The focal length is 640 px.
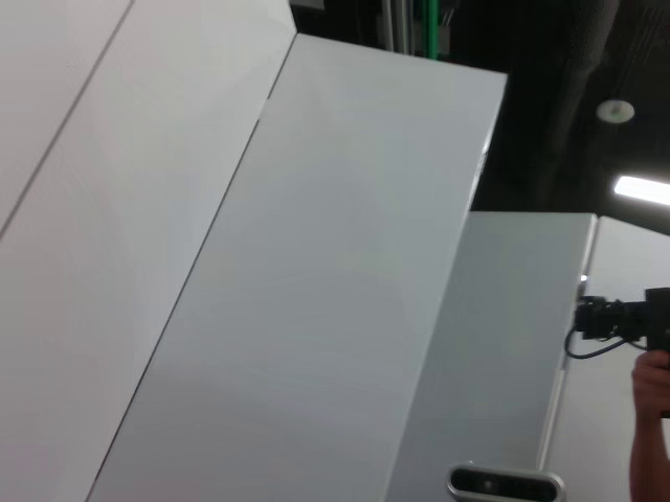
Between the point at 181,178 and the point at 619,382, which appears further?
the point at 619,382

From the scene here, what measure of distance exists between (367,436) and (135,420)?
33.9 centimetres

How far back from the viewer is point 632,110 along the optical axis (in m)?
3.801

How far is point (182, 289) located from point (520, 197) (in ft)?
13.758

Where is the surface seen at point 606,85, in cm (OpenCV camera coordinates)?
(159.9, -97.7, 370.1)

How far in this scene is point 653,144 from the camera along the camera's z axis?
4077mm

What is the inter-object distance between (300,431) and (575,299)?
2.624 ft

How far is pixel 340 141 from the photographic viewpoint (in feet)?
3.536

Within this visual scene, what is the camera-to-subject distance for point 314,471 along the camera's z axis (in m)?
0.882

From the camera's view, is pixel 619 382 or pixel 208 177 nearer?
pixel 208 177

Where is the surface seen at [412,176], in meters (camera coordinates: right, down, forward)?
(0.138, -0.128, 1.039)

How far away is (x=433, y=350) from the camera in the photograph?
154.1 cm

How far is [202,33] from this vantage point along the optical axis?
0.878 m

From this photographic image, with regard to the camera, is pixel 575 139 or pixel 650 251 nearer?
pixel 650 251

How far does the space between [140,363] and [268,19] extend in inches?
23.08

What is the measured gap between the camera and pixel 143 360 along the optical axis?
95.3cm

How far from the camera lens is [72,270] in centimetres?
75.0
